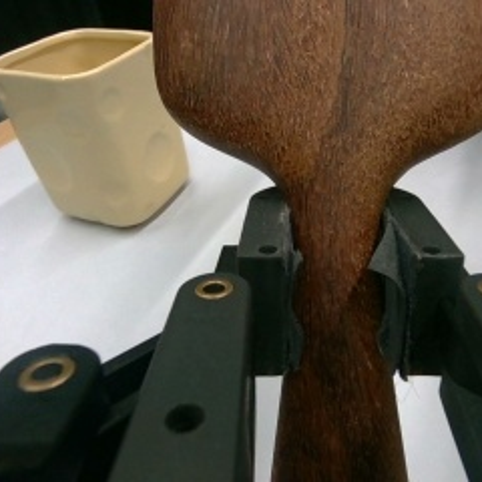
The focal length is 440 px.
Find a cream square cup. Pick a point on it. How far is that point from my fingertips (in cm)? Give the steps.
Where the fingertips would meet: at (340, 266), depth ≈ 11.2 cm
Cream square cup: at (99, 133), depth ≈ 25.0 cm
Forward = object depth − fingertip depth = 25.0 − 11.2 = 13.8 cm
Right of the fingertips ≈ -12.6 cm
Down from the fingertips ≈ -6.8 cm
Straight-line distance = √(forward² + right² + down²) = √(13.8² + (-12.6)² + (-6.8)²) = 19.9 cm
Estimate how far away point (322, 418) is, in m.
0.086
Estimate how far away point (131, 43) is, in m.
0.281
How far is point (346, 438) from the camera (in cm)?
8.6
